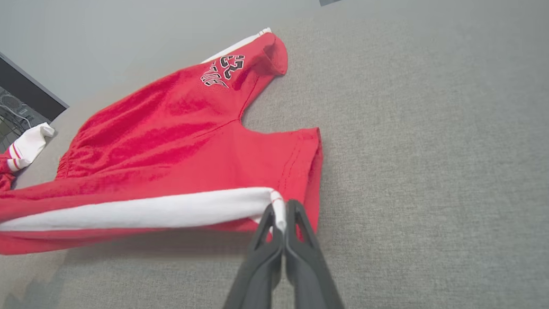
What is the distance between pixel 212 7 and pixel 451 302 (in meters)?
0.76

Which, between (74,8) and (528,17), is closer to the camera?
(528,17)

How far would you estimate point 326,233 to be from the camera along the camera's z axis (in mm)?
171

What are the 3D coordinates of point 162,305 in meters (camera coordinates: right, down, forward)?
(-0.089, 0.118, 0.193)

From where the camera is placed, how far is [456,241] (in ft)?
0.45

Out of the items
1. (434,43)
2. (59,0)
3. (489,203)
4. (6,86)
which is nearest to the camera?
(489,203)

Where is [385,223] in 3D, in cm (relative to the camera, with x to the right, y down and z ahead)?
(7.0, 4.4, 15.9)

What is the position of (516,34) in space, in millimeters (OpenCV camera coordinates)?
(197, -98, 211)

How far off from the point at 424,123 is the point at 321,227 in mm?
109

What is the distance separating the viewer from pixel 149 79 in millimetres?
467

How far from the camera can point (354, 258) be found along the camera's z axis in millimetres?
154

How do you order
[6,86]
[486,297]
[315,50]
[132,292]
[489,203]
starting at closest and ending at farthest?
1. [486,297]
2. [489,203]
3. [132,292]
4. [315,50]
5. [6,86]

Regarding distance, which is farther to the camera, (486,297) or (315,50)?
(315,50)

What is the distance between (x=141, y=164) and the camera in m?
0.27

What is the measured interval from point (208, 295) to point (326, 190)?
116 millimetres

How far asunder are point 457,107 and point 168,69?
429mm

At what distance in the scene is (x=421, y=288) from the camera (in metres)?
0.13

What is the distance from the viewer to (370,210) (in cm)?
16.8

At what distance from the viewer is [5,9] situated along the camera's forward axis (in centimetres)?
73.4

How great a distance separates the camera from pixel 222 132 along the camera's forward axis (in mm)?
260

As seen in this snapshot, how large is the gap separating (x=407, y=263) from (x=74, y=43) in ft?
3.34

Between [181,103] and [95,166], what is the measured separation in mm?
120

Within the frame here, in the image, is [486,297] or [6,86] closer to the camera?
[486,297]
